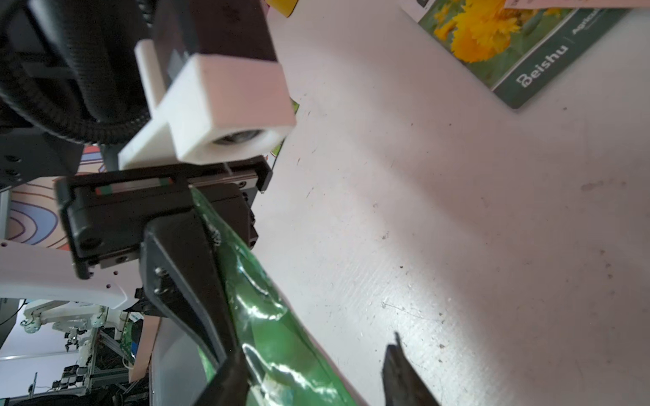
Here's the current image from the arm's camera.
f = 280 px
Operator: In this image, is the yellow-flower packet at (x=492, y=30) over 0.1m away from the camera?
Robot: yep
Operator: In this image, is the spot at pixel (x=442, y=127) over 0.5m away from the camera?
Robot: nope
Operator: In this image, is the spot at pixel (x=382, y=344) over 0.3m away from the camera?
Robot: nope
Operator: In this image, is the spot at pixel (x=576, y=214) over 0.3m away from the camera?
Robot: nope
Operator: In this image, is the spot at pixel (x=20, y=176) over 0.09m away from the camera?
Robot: yep
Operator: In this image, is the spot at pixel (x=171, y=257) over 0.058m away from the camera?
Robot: yep
